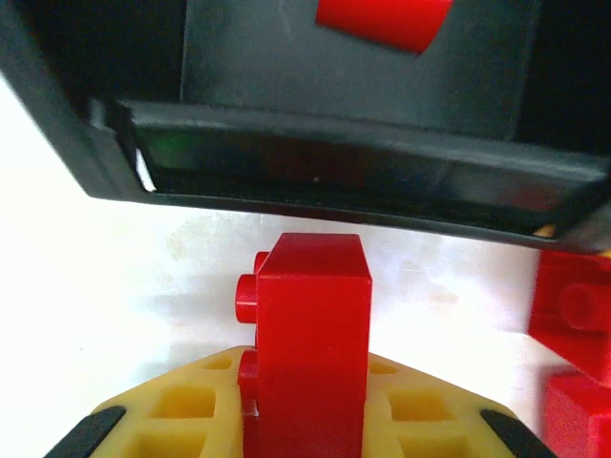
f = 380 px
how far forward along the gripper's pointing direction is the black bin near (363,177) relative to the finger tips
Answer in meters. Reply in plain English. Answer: The fingertips would draw even with the black bin near (363,177) after a forward move of 0.006 meters.
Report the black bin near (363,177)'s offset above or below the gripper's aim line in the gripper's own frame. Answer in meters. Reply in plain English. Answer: The gripper's vertical error to the black bin near (363,177), expressed in its own frame, is 0.048 meters up.
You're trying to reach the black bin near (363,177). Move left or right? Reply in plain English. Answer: Relative to the gripper, the black bin near (363,177) is on the right.
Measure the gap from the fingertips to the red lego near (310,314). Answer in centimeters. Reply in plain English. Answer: Right now, the red lego near (310,314) is 3.7 centimeters from the gripper tips.
